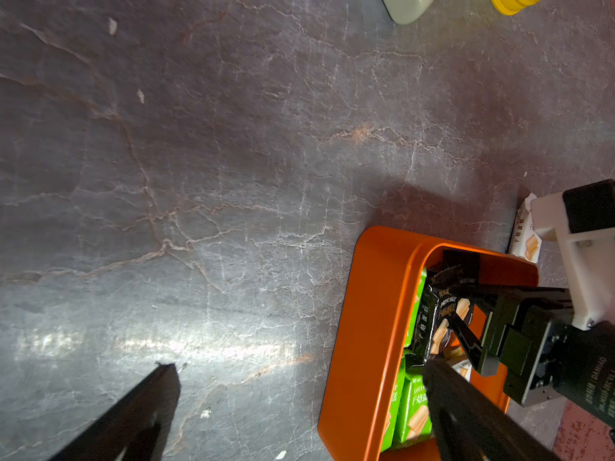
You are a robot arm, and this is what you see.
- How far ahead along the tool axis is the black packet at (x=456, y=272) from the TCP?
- 12.7 cm.
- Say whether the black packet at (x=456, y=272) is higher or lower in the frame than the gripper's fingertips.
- Higher.
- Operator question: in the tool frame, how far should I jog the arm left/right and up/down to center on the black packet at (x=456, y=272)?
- 13.9 cm to the right; 4.9 cm down.
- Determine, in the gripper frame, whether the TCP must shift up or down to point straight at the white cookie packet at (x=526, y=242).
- Down.
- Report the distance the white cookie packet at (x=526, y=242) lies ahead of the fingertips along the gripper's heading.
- 22.1 cm.
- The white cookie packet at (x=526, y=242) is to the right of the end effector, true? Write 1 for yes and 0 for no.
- 1
